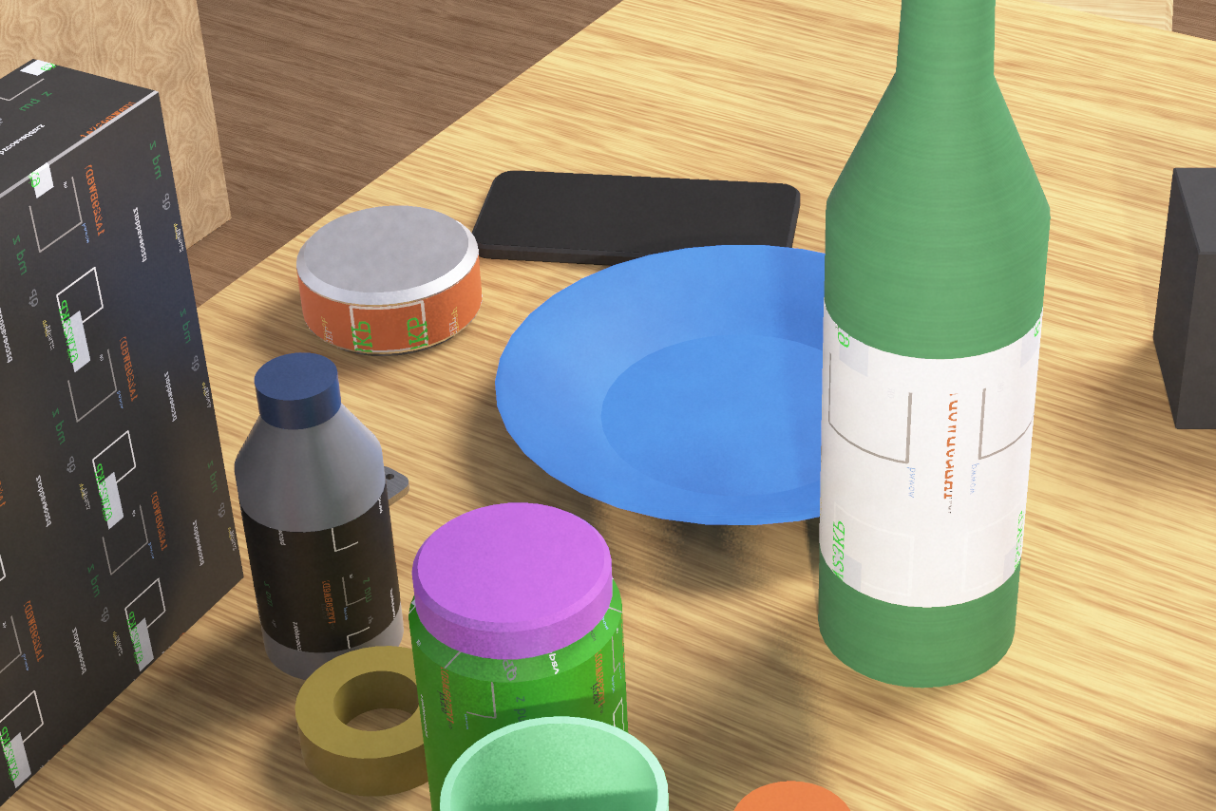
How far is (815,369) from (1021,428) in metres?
0.224

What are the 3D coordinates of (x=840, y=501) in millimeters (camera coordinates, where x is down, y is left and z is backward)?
(35, -84, -818)

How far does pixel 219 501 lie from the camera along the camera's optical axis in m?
0.885

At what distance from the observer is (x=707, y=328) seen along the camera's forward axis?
1.038 metres

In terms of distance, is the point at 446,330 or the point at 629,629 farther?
the point at 446,330

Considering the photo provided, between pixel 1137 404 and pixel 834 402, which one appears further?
pixel 1137 404

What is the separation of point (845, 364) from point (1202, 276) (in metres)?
0.219

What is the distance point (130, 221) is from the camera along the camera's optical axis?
0.791 meters

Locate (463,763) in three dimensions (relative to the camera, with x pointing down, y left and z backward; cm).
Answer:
(10.6, 4.3, -66.4)

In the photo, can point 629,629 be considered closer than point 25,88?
No

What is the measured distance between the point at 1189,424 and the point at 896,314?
26.7cm

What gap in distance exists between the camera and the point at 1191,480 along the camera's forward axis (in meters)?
0.942

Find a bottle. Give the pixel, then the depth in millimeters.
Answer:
[315,519], 817 millimeters

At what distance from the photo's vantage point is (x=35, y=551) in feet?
2.602

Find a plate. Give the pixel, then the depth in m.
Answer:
(678, 385), 1.005 m

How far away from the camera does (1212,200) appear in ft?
3.118

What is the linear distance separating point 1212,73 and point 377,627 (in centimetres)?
62.0

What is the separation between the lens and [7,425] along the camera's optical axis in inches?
30.00

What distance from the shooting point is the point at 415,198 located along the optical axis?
1156 mm
